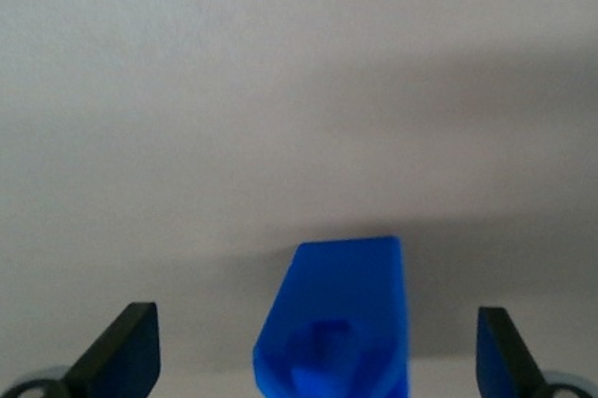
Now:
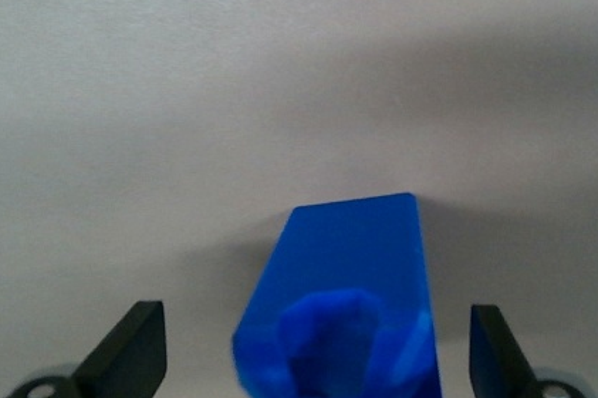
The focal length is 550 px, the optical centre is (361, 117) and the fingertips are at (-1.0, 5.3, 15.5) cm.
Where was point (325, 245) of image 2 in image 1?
[328, 275]
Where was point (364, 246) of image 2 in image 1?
[357, 278]
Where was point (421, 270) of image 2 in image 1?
[399, 302]
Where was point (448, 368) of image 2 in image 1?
[422, 378]
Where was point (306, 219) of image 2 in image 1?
[309, 256]
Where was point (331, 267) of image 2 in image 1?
[332, 295]
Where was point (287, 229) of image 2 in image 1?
[294, 262]
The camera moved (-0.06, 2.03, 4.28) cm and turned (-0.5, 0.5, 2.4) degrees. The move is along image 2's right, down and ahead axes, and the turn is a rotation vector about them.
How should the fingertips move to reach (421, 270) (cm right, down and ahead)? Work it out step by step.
Same point in image 1: (399, 302)
Lens distortion: small
Corrected for the turn = (399, 302) rotated by (0.5, -0.5, -2.4) degrees = (402, 295)
Parallax in y = 295 - 270 = 25 px
Pixels from centre = 295 - 117 = 178 px
Depth = (focal length * move down - pixels from centre * move ahead) / parallax = (550 * 2.03 - 178 * 4.28) / 25 = (1116.5 - 761.84) / 25 = 354.66 / 25 = 14.2 cm
Right of the camera = (x - centre x) * depth / focal length = (421 - 361) * 14.2 / 550 = 1.5 cm
Down from the camera = (y - centre y) * depth / focal length = (270 - 117) * 14.2 / 550 = 4.0 cm
Offset = (right, down, depth) - fingertips = (1.5, 4.0, 14.2) - (-1.0, 5.3, 15.5) = (2.5, -1.3, -1.3) cm
Would closing now pinch that exact spot? maybe
